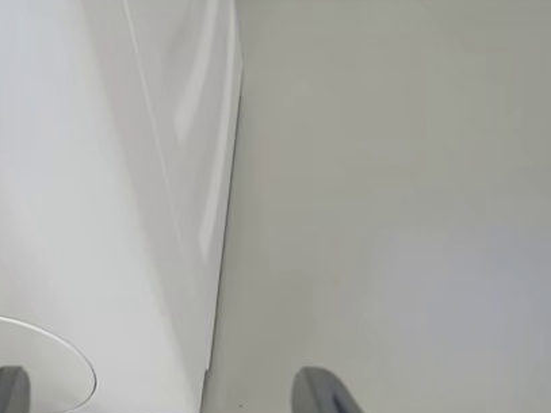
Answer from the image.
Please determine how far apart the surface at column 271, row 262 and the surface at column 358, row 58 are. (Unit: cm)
About 28.4 centimeters.
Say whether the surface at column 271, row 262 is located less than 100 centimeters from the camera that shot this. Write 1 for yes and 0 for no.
1
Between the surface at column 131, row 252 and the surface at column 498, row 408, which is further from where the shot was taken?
The surface at column 498, row 408.
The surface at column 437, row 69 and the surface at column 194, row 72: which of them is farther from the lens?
The surface at column 437, row 69.
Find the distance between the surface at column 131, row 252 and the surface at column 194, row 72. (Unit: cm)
About 15.5 centimeters.
